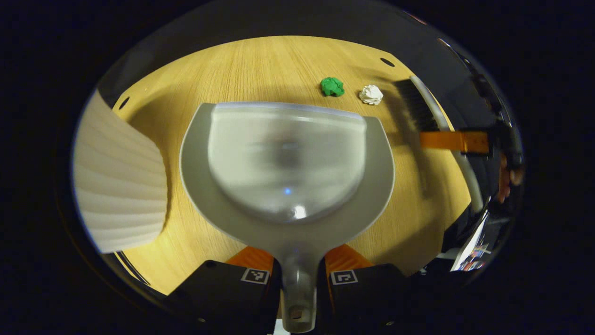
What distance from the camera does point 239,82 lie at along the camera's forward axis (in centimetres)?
22.5

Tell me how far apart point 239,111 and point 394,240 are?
31.6cm

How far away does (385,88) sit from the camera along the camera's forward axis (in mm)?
278

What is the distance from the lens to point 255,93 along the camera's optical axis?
0.22m

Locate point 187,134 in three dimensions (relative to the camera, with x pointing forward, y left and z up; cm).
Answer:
(11.7, 11.1, 3.8)

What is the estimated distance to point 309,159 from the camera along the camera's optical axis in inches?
6.42

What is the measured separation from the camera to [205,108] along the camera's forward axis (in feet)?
0.45

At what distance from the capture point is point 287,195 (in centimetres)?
15.2

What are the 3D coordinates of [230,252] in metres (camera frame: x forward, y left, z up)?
(0.151, 0.087, -0.125)

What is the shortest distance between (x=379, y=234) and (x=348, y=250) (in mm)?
131

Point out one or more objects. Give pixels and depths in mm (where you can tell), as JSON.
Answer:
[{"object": "green paper ball", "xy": [332, 86], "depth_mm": 220}, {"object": "wooden desktop", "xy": [260, 69], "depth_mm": 240}, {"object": "white paper ball", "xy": [371, 94], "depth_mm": 225}, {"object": "grey dustpan", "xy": [286, 168], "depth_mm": 159}, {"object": "broom", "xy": [430, 111]}, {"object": "white ribbed garbage bin", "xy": [119, 182]}]

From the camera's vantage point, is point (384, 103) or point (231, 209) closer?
point (231, 209)

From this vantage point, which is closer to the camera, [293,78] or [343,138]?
[343,138]

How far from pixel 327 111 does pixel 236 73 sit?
22.9cm

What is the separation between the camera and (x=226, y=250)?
0.493ft

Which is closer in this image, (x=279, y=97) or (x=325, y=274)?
(x=325, y=274)

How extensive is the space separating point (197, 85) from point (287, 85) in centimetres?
19.5

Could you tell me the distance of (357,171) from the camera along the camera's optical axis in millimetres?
165
